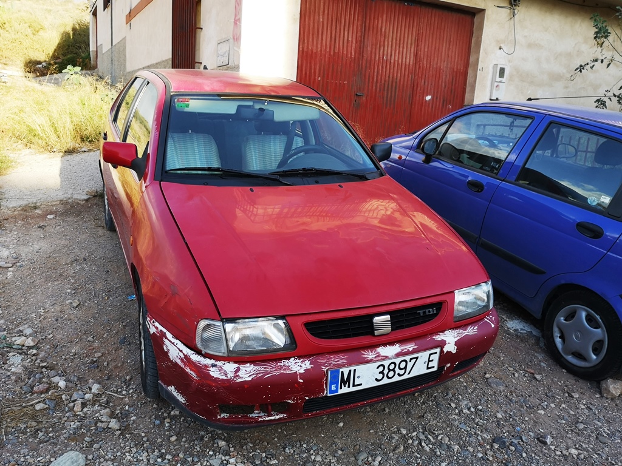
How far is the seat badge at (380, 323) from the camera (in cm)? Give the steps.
Opposite edges: (381, 315), (381, 335)
Physical size ≈ 7.9 cm
Size in pixels = 335 - 315 = 20 px
Focal length ≈ 490 px
Depth = focal length × physical size / size in pixels = 490 × 7.9 / 20 = 193.6 cm
